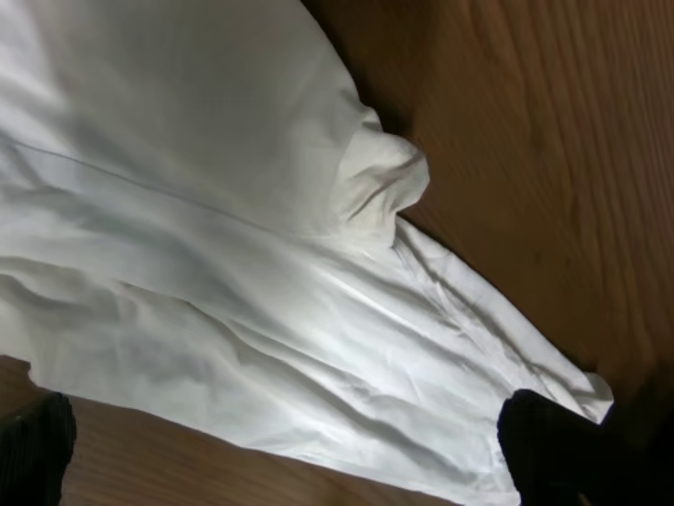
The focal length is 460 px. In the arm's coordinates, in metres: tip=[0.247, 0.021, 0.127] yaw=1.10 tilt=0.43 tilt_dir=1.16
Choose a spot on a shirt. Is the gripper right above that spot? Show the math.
Shirt: pixel (188, 211)
Where the gripper would land: (159, 209)
Gap right in the picture: about 0.013 m
Gap up in the picture: about -0.002 m
Picture right, in the arm's axes = (cos(yaw), sin(yaw)) = (cos(1.10), sin(1.10)) = (0.454, 0.891)
Picture up, in the arm's axes = (-sin(yaw), cos(yaw)) = (-0.891, 0.454)
Move = gap right * picture right + gap up * picture up = 0.013 * (0.454, 0.891) + (-0.002) * (-0.891, 0.454) = (0.008, 0.011) m
Goal = tip + move = (0.247, 0.021) + (0.008, 0.011) = (0.255, 0.032) m
Distance to move = sqrt(0.008^2 + 0.011^2) = 0.014 m
Lined up (within 0.02 m)? 0.014 < 0.02, so yes
